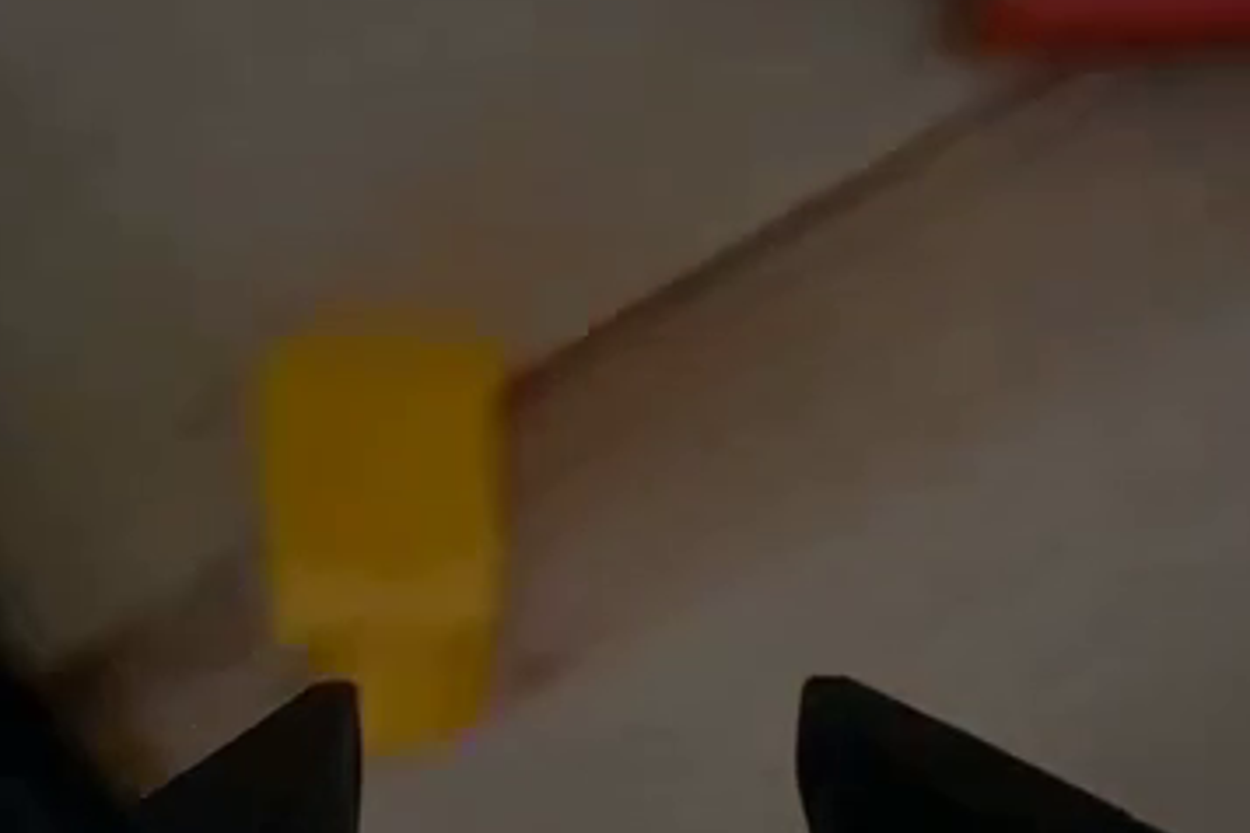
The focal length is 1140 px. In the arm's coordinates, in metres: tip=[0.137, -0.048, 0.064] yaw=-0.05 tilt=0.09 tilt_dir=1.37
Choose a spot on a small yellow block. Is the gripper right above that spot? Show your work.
Small yellow block: at (383, 526)
Going straight down, the gripper lands at: (542, 527)
Offset right in the picture ≈ -0.022 m
Offset up in the picture ≈ 0.009 m
Picture right, in the arm's axes = (cos(yaw), sin(yaw)) = (cos(-0.05), sin(-0.05)) = (0.999, -0.050)
Picture up, in the arm's axes = (-sin(yaw), cos(yaw)) = (0.050, 0.999)
Move = offset right × picture right + offset up × picture up = -0.022 × (0.999, -0.050) + 0.009 × (0.050, 0.999) = (-0.022, 0.010) m
Goal = tip + move = (0.137, -0.048) + (-0.022, 0.010) = (0.115, -0.038) m
Length of the move = √((-0.022)² + 0.010²) = 0.024 m
Lined up (within 0.02 m)? 0.024 ≥ 0.02, so no
